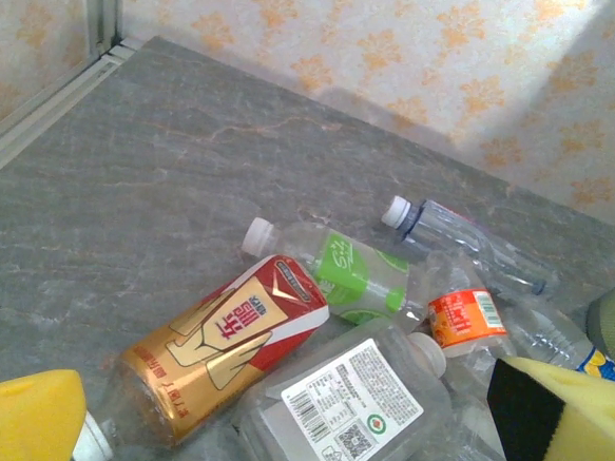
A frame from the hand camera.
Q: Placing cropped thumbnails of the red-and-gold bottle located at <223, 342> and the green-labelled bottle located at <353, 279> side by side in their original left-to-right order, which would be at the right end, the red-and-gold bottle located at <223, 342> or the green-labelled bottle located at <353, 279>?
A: The green-labelled bottle.
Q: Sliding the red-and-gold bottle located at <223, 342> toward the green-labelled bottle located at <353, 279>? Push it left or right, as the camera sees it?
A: Right.
